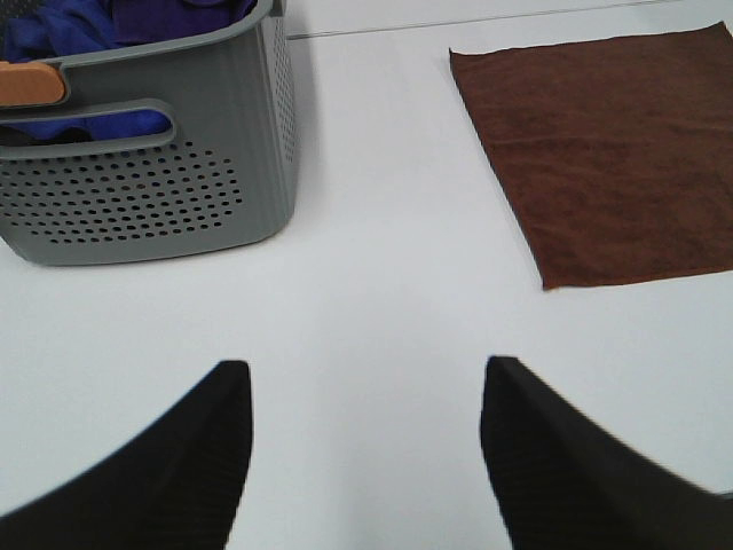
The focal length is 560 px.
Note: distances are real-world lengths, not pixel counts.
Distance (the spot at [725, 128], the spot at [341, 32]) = 0.428 metres.
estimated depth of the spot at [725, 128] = 0.551 metres.
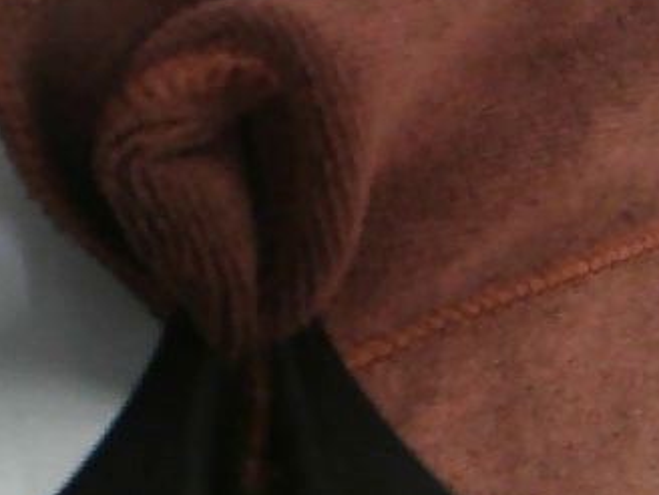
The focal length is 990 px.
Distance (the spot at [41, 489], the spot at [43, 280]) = 0.028 metres.
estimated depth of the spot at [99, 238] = 0.121 metres.
